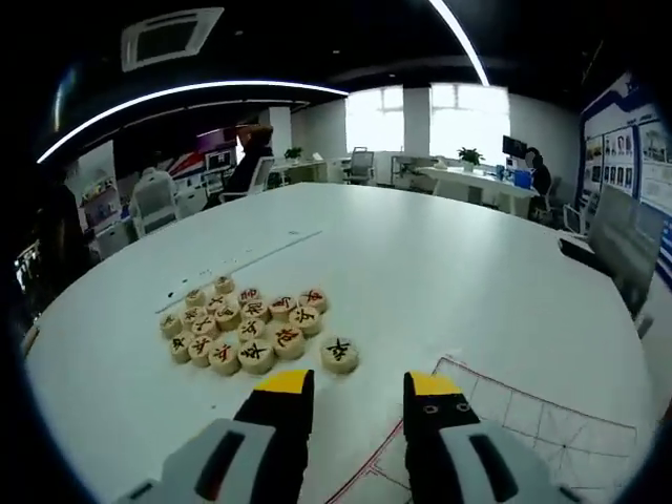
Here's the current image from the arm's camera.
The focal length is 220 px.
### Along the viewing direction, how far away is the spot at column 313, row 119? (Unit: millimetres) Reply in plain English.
Looking through the camera, the spot at column 313, row 119 is about 5233 millimetres away.

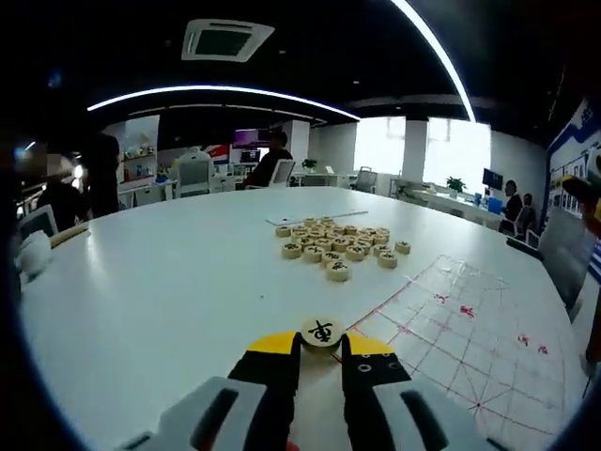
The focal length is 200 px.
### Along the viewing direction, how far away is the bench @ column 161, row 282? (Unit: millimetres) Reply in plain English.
Looking through the camera, the bench @ column 161, row 282 is about 174 millimetres away.

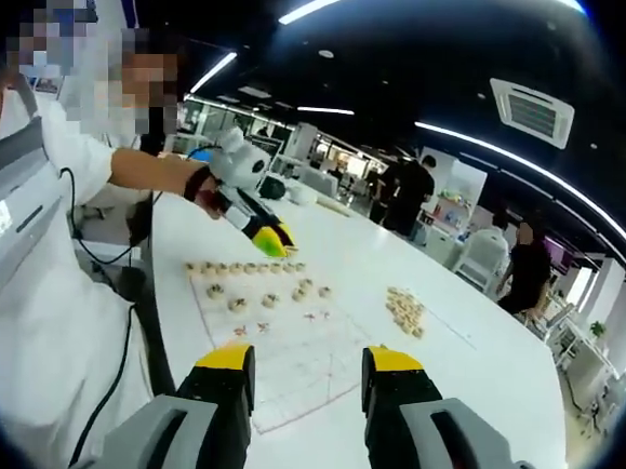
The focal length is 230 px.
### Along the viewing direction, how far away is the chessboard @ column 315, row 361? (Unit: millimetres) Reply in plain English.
Looking through the camera, the chessboard @ column 315, row 361 is about 276 millimetres away.

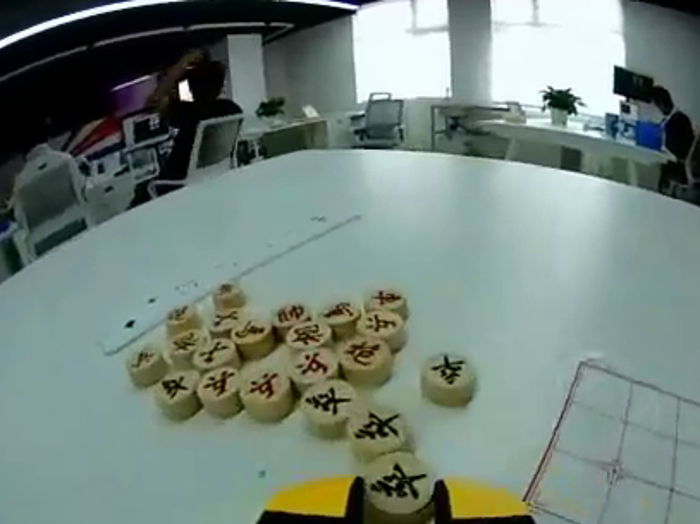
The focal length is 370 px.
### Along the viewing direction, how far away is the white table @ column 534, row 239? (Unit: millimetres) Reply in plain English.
Looking through the camera, the white table @ column 534, row 239 is about 315 millimetres away.

